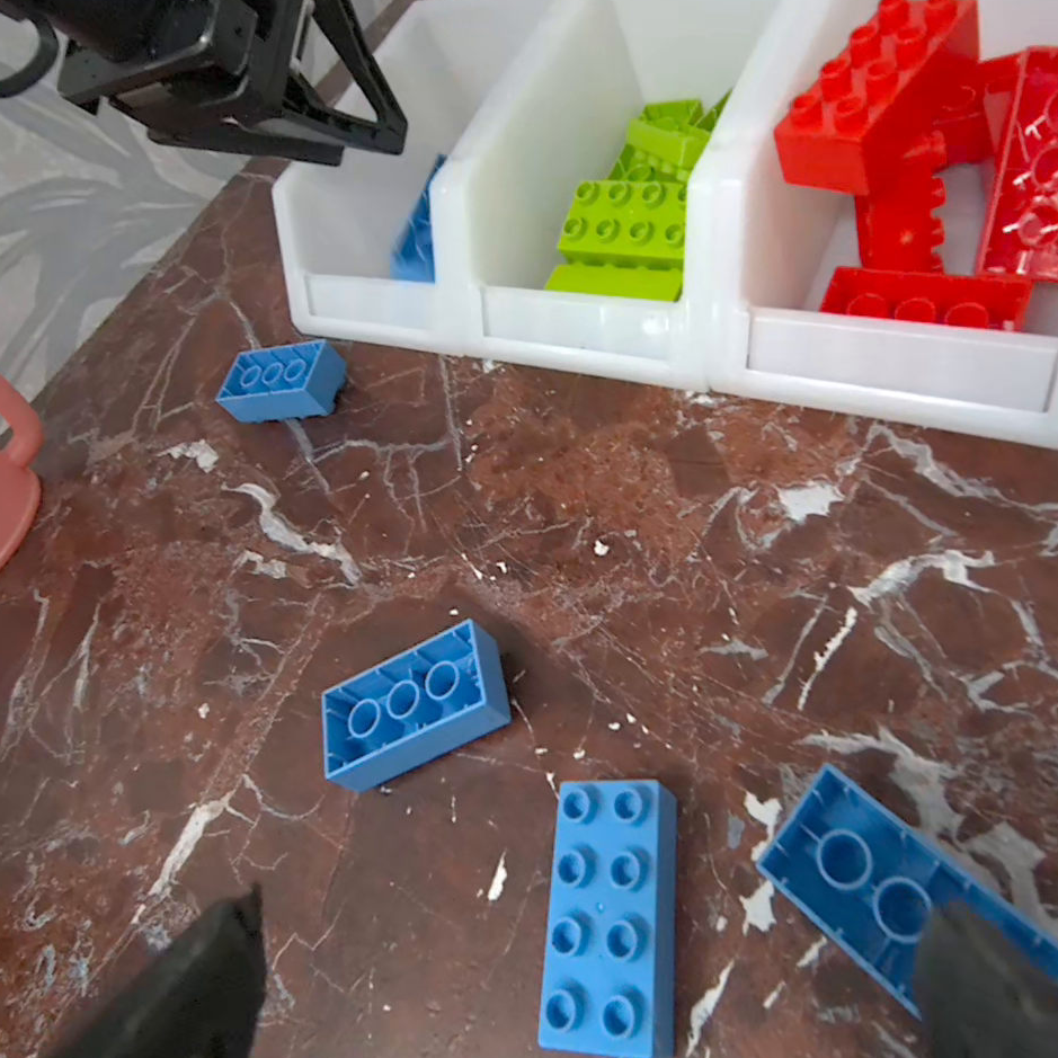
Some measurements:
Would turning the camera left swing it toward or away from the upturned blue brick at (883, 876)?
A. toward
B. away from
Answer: B. away from
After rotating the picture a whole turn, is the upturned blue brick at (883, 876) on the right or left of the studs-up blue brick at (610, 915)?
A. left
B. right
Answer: B. right
